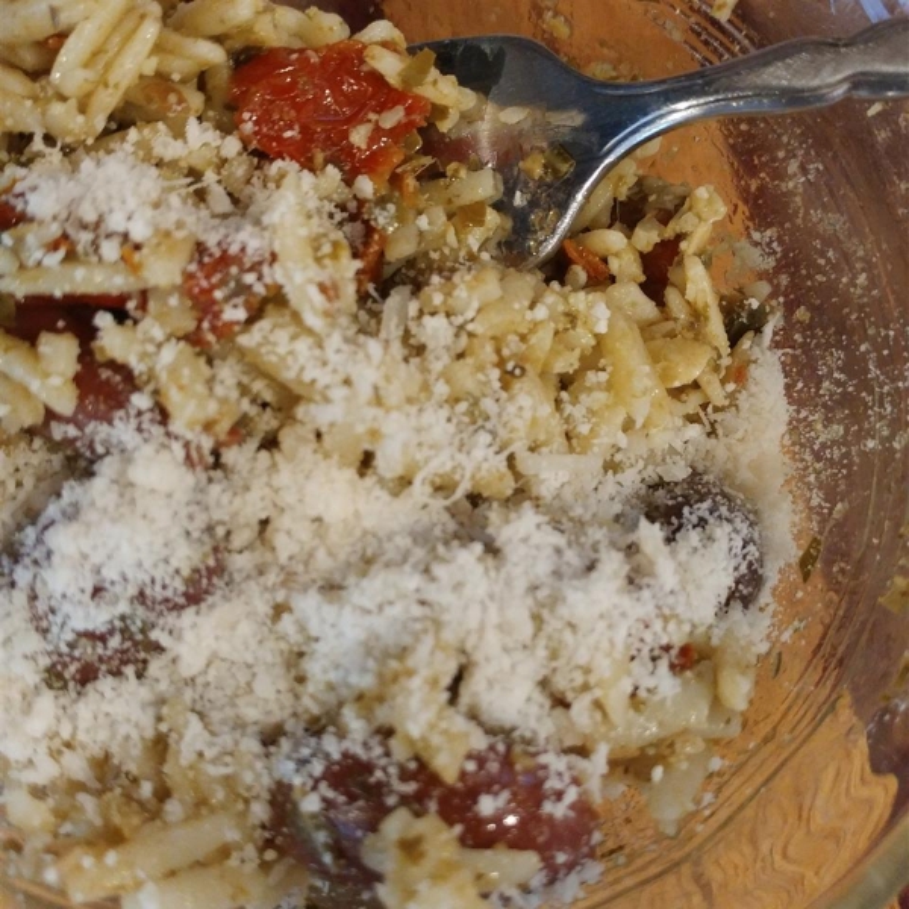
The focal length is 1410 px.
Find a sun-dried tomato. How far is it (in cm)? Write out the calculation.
Location: (326, 109)
Edges: (232, 85), (424, 124)
Size in the image = √((424 − 232)² + (124 − 85)²) = 196 px
Actual size ≈ 1.7 cm
Distance = focal length × actual size / size in the image = 1410 × 1.7 / 196 = 12.2 cm
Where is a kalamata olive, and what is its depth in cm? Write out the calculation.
Location: (465, 805)
Edges: (274, 817), (590, 805)
Size in the image = √((590 − 274)² + (817 − 805)²) = 316 px
Actual size ≈ 2.5 cm
Distance = focal length × actual size / size in the image = 1410 × 2.5 / 316 = 11.2 cm
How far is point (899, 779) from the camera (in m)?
0.130
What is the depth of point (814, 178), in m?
0.142
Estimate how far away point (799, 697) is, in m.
0.135
